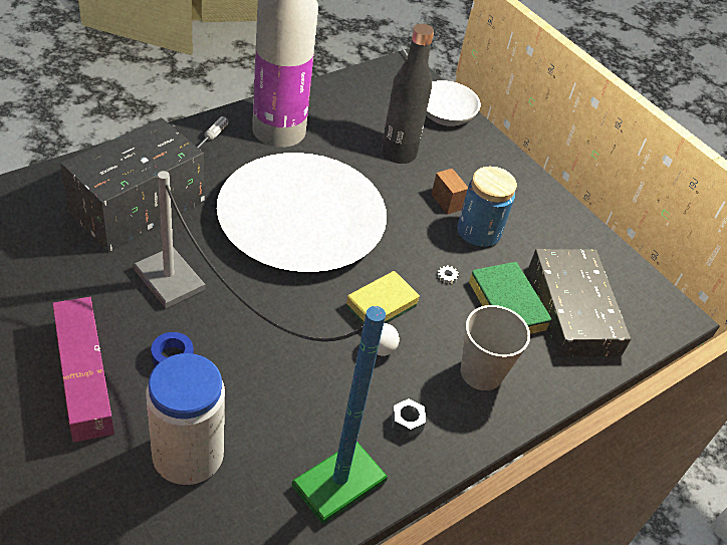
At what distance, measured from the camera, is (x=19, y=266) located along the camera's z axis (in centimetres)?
120.4

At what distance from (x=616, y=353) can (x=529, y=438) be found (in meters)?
0.20

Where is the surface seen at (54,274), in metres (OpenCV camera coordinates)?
(-0.418, 0.003, 1.203)

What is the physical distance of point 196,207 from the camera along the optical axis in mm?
1322

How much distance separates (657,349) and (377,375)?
405 millimetres

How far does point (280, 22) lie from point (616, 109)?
60.3 cm

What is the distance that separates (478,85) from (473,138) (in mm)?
310

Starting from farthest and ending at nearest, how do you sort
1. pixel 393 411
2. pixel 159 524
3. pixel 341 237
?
pixel 341 237
pixel 393 411
pixel 159 524

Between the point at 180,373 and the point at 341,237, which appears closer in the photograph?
the point at 180,373

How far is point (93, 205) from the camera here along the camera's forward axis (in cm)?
119.5

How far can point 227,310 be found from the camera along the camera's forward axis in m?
1.20

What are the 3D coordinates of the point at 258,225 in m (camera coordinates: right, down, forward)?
(-0.154, -0.069, 1.308)

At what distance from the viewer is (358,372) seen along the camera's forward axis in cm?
86.8

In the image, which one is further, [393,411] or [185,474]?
[393,411]

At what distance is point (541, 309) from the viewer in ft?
4.06

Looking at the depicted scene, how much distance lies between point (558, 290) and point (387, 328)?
0.26 metres

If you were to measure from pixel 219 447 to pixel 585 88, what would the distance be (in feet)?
3.07

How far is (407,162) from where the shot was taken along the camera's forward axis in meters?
1.45

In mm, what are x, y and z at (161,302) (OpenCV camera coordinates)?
(-271, 40, 1190)

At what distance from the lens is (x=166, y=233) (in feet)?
3.75

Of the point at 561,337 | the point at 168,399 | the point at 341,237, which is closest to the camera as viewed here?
the point at 168,399

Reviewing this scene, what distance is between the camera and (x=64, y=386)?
104.0 centimetres
